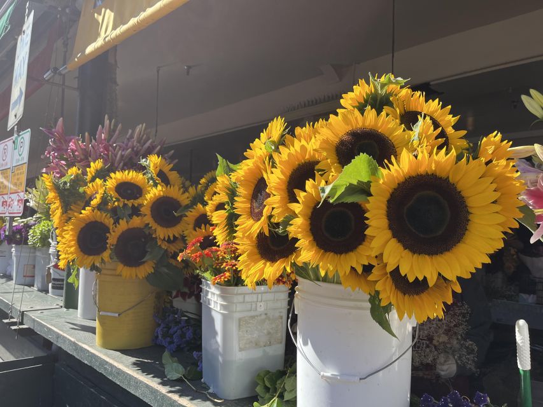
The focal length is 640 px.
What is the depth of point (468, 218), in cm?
140.9
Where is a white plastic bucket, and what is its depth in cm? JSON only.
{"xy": [241, 336], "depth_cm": 190.5}
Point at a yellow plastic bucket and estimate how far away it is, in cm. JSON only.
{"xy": [124, 311], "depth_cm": 243.8}
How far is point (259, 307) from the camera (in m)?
1.93
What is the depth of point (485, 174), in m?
1.42
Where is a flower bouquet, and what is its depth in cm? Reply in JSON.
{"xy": [119, 234], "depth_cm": 240.2}
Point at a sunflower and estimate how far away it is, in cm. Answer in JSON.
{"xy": [433, 216], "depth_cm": 141.4}
